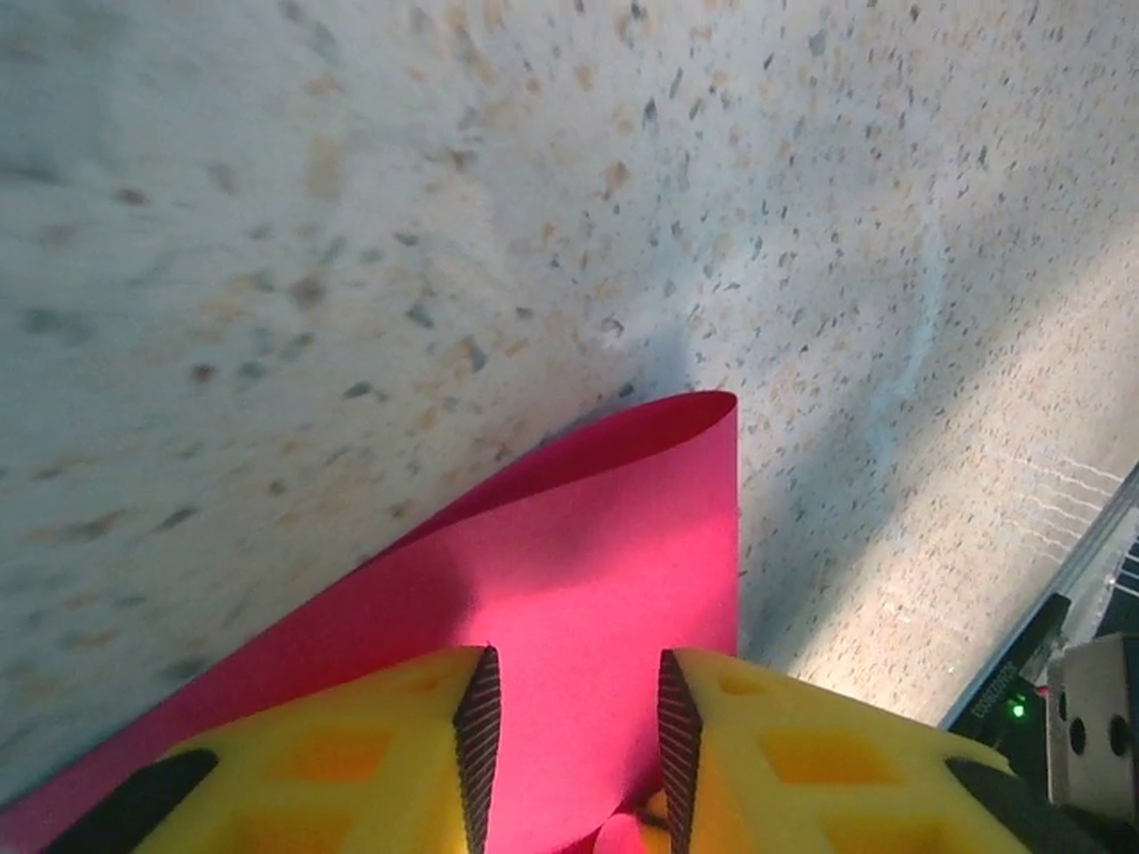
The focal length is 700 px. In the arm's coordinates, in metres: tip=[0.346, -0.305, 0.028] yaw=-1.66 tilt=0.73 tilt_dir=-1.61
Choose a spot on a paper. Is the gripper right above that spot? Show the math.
Paper: at (589, 552)
Where the gripper would land: (521, 631)
Offset right in the image: about 0.012 m
Offset up in the image: about 0.009 m
Image right, in the arm's axes = (cos(yaw), sin(yaw)) = (cos(-1.66), sin(-1.66)) = (-0.089, -0.996)
Image up, in the arm's axes = (-sin(yaw), cos(yaw)) = (0.996, -0.089)
Move = offset right * image right + offset up * image up = 0.012 * (-0.089, -0.996) + 0.009 * (0.996, -0.089) = (0.008, -0.013) m
New position = tip + move = (0.346, -0.305) + (0.008, -0.013) = (0.354, -0.318) m
Length of the move = sqrt(0.008^2 + (-0.013)^2) = 0.015 m
Lined up (within 0.02 m)? 0.015 < 0.02, so yes
